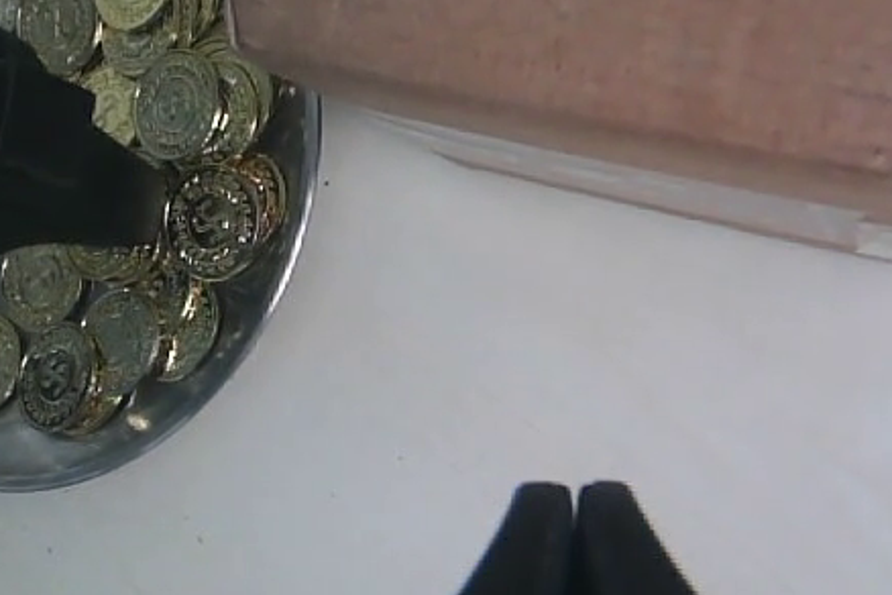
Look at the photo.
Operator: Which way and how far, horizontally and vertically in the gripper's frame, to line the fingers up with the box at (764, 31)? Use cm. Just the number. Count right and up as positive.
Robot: (3.1, 5.4)
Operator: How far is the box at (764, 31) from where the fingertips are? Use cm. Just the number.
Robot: 8.3
